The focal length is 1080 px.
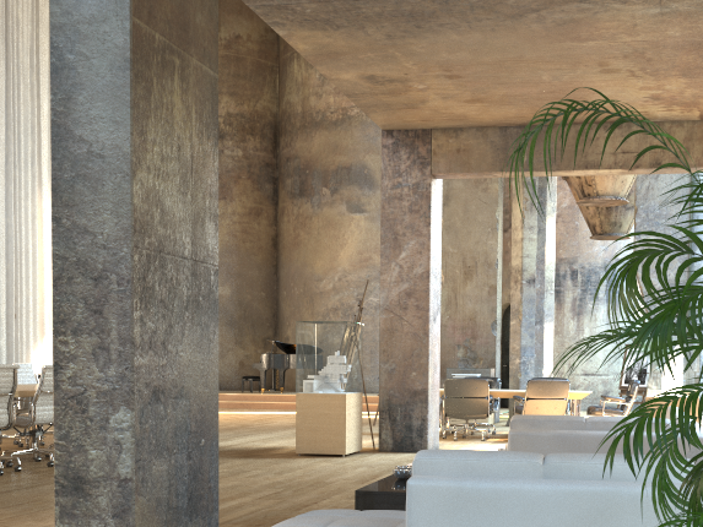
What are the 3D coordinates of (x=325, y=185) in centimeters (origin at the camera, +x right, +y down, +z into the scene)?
(-62, -189, 2765)

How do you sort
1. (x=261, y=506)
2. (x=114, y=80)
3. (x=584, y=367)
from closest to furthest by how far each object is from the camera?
1. (x=114, y=80)
2. (x=261, y=506)
3. (x=584, y=367)

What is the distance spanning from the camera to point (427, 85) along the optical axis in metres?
11.1

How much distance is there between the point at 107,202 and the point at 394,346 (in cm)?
772

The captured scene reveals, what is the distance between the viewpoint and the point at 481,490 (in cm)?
401

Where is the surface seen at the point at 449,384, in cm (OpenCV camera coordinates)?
(136, 166, 1484)

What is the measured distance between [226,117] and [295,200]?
2830 millimetres

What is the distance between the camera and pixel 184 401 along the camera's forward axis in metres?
6.05

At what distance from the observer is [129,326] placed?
5.50 metres

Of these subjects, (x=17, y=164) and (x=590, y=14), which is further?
(x=17, y=164)

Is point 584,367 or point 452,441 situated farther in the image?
point 584,367

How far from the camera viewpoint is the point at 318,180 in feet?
91.1

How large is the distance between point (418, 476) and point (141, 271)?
6.94 ft

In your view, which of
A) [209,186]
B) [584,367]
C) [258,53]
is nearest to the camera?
[209,186]

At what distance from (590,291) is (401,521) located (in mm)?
21647

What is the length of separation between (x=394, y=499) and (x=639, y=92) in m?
6.78

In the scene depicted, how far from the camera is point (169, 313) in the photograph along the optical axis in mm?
5910

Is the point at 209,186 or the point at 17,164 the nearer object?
the point at 209,186

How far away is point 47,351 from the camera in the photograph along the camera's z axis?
20.6 metres

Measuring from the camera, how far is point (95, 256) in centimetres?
558

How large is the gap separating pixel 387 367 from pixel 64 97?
781cm

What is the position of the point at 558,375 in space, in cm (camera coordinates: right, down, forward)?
(498, 267, 2562)

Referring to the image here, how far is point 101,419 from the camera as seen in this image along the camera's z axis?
18.0 feet
